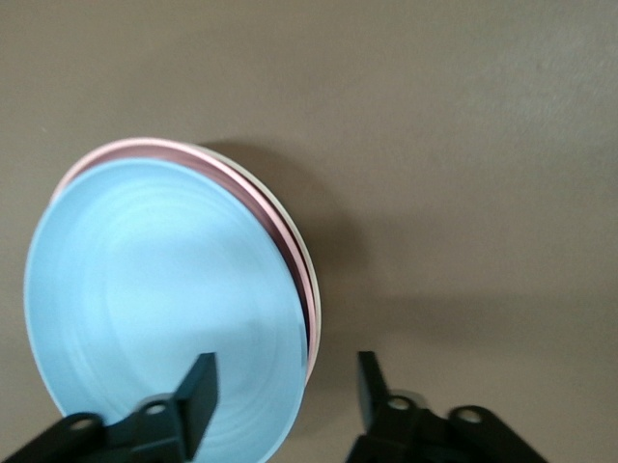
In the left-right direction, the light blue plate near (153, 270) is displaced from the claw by 86mm to the left.
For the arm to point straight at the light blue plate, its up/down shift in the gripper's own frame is 29mm up.
